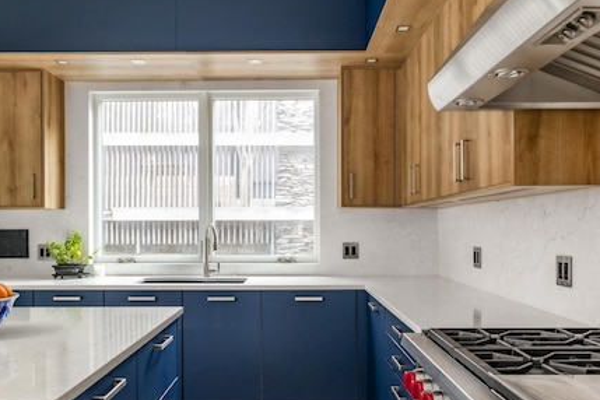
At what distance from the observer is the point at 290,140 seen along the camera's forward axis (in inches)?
164

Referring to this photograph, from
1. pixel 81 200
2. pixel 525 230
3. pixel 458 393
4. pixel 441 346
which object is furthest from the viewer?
pixel 81 200

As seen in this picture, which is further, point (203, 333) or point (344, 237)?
point (344, 237)

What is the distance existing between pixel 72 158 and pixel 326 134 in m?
1.82

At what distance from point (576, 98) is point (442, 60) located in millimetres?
871

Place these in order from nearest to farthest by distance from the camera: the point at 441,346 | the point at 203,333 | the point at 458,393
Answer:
the point at 458,393, the point at 441,346, the point at 203,333

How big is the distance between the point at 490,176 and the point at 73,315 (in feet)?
5.48

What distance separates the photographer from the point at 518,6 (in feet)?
3.80

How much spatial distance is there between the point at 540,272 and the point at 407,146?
127cm

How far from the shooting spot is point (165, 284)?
344cm

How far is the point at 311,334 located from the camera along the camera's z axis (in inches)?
135

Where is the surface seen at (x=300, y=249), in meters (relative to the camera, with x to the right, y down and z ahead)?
(0.00, 0.36, 4.13)

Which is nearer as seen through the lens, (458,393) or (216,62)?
(458,393)

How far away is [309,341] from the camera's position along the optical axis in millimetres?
3426

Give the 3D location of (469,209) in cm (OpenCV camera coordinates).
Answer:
(99, 6, 338)

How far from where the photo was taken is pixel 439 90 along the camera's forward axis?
177 cm

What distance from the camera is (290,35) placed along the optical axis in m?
3.50

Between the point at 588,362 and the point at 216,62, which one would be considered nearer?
the point at 588,362

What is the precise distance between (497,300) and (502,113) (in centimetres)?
104

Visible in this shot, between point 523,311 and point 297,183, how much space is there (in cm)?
211

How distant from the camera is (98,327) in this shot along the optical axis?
1912 millimetres

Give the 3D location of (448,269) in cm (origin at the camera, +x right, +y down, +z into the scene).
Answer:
(98, 46, 379)

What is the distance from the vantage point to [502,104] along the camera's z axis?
178 cm
